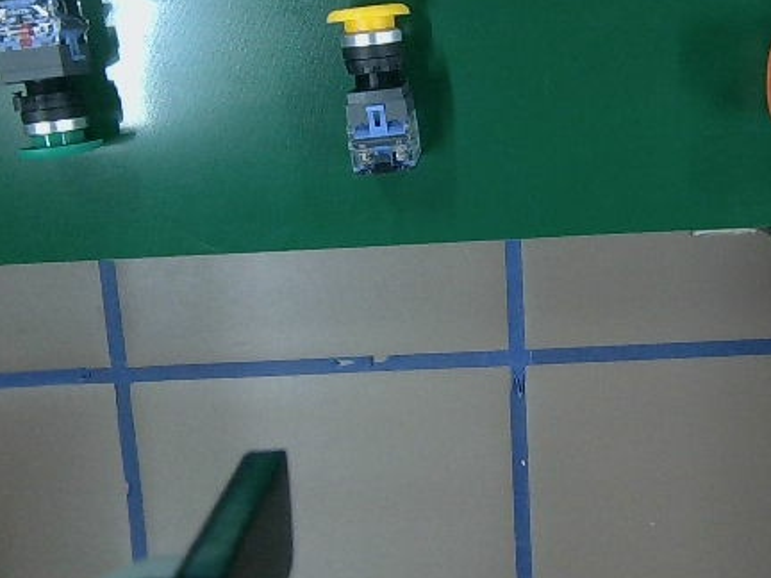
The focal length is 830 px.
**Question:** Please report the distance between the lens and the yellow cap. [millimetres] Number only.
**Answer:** 389

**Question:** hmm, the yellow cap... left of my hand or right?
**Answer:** left

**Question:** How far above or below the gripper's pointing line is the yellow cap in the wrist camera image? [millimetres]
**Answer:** 101 up

